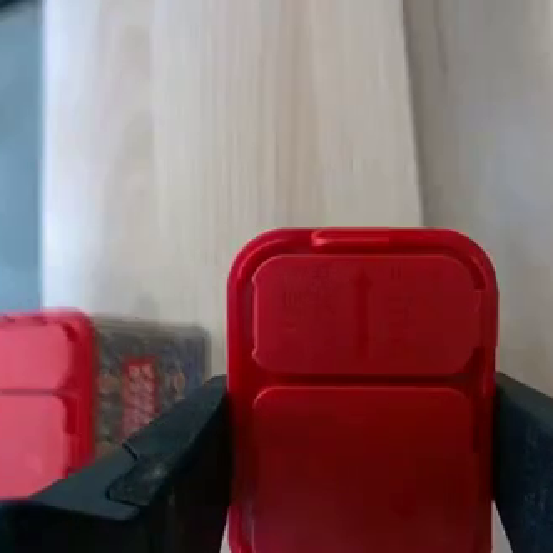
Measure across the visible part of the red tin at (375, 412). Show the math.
Actual size ~ 4.4 cm
Endpoints: (231, 412), (493, 412)
Size in the image = 493 - 231 = 262 px
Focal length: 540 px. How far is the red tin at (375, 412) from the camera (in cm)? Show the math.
Depth = focal length * actual size / size in the image = 540 * 4.4 / 262 = 9.1 cm
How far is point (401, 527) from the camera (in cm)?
9.3
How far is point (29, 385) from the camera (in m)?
0.170
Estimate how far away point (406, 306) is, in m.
0.090
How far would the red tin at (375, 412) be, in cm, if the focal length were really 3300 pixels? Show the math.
Depth = focal length * actual size / size in the image = 3300 * 4.4 / 262 = 55.4 cm
